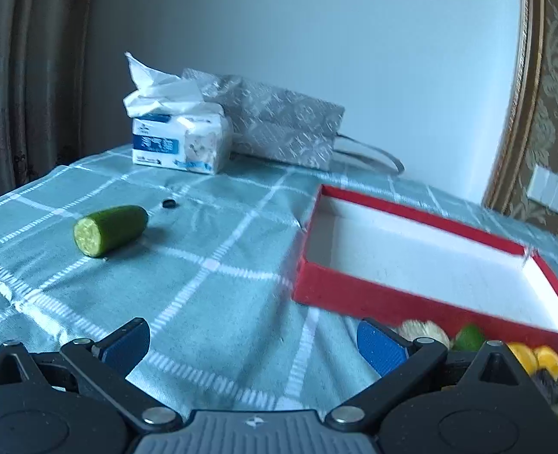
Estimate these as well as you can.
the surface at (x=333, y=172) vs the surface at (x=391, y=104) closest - The surface at (x=333, y=172)
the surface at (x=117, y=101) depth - 870 millimeters
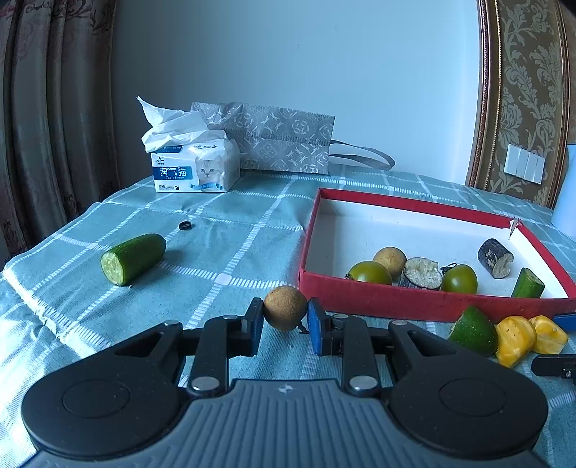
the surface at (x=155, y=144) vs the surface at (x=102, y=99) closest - The surface at (x=155, y=144)
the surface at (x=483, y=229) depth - 314 millimeters
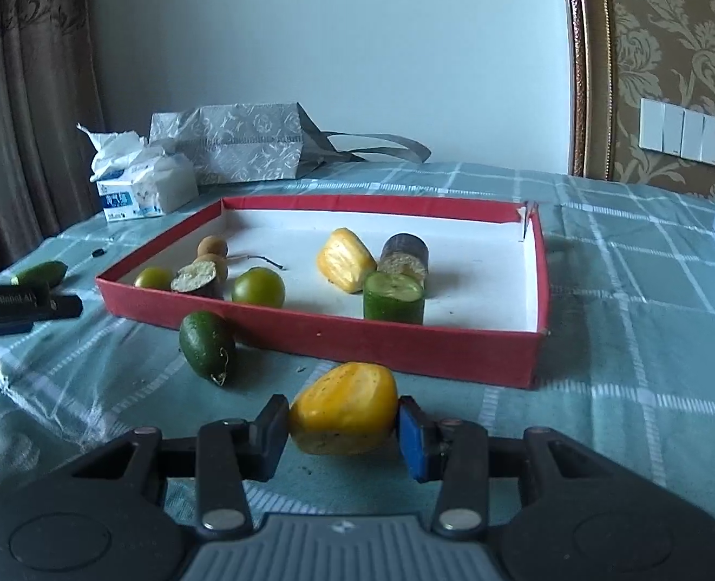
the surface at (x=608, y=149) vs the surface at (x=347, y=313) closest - The surface at (x=347, y=313)
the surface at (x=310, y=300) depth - 279 millimeters
